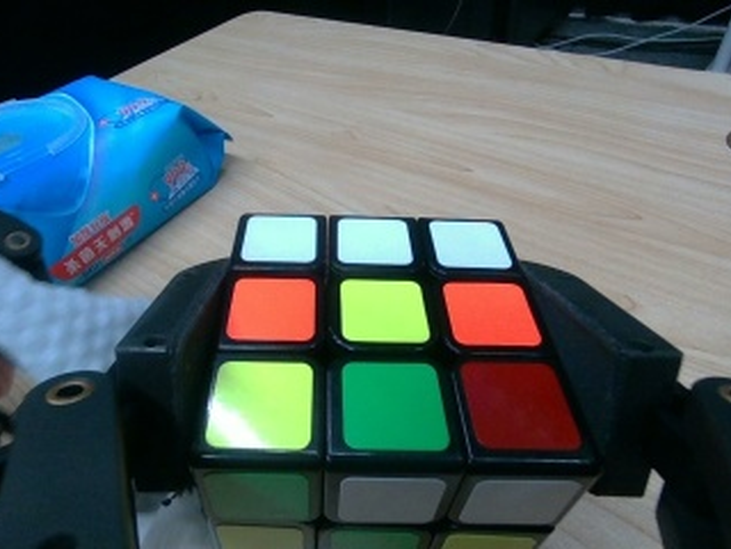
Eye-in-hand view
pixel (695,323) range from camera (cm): 22.6
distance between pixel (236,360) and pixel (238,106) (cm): 40.1
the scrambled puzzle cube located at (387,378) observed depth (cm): 6.8
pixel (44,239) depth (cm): 24.6
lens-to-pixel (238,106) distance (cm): 42.4
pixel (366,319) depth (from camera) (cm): 7.4
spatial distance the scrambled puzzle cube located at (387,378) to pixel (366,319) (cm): 1.0
